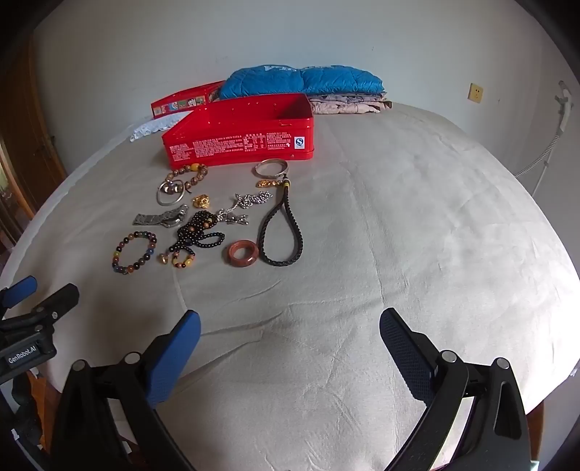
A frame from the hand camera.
what depth is the point at (143, 229) at
No need to be exact. -> 242 millimetres
the point at (189, 115) vs the point at (373, 163), which is further away -> the point at (189, 115)
Which is the more faraway one, the point at (251, 337) or the point at (355, 229)? -> the point at (355, 229)
the point at (281, 347) vs the point at (160, 358), which is further away -> the point at (281, 347)
